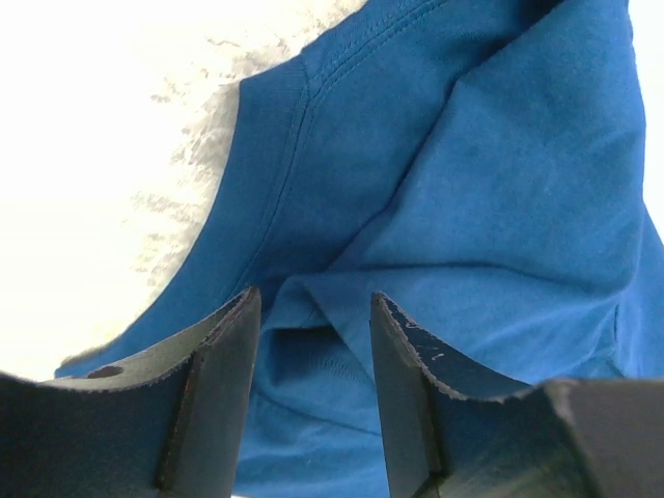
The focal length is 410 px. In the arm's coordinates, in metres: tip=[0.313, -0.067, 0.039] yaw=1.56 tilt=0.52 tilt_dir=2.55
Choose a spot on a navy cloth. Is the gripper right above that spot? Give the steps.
Navy cloth: pixel (441, 158)
Going straight down, the gripper lands at: (304, 278)
Offset right in the image: about 0.057 m
Offset up in the image: about 0.046 m
Image right, in the arm's axes = (cos(yaw), sin(yaw)) = (cos(1.56), sin(1.56)) = (0.011, 1.000)
Image up, in the arm's axes = (-sin(yaw), cos(yaw)) = (-1.000, 0.011)
Move = offset right * image right + offset up * image up = 0.057 * (0.011, 1.000) + 0.046 * (-1.000, 0.011) = (-0.045, 0.058) m
Target = tip + move = (0.313, -0.067) + (-0.045, 0.058) = (0.268, -0.009) m
Distance to move = sqrt((-0.045)^2 + 0.058^2) = 0.073 m
Lined up (within 0.02 m)? 0.073 >= 0.02, so no
